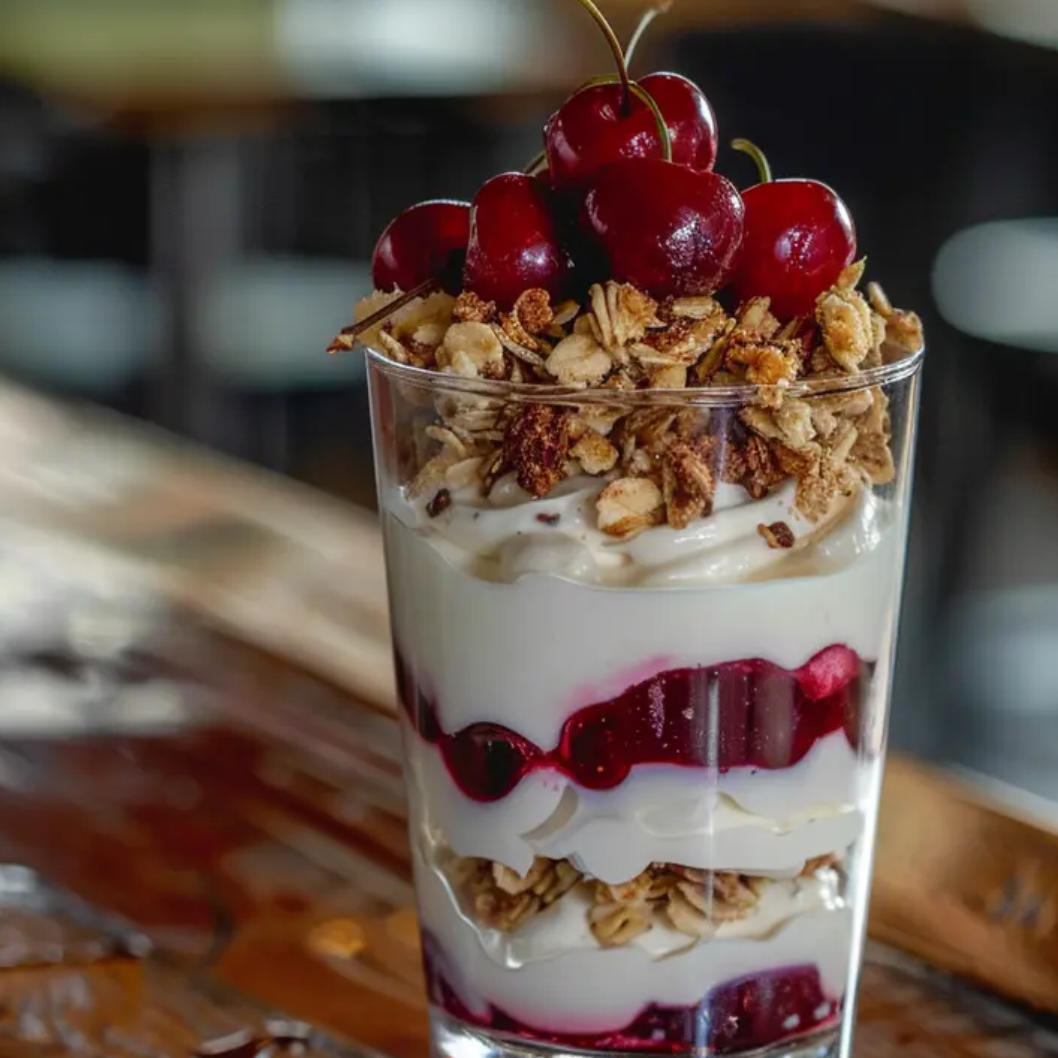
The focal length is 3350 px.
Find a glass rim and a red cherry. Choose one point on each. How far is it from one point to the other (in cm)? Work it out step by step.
Glass rim: at (645, 395), depth: about 50.1 cm
Red cherry: at (629, 127), depth: about 52.5 cm
Gap in the image plane: about 4.3 cm
Depth gap = 52.5 - 50.1 = 2.4 cm
Total distance = sqrt(gap in the image plane^2 + depth gap^2) = sqrt(4.3^2 + 2.4^2) = 4.9 cm
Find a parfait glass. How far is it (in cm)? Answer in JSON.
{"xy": [641, 744], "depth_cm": 51.7}
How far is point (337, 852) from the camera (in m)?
0.68
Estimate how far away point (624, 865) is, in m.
0.52
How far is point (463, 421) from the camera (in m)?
0.52
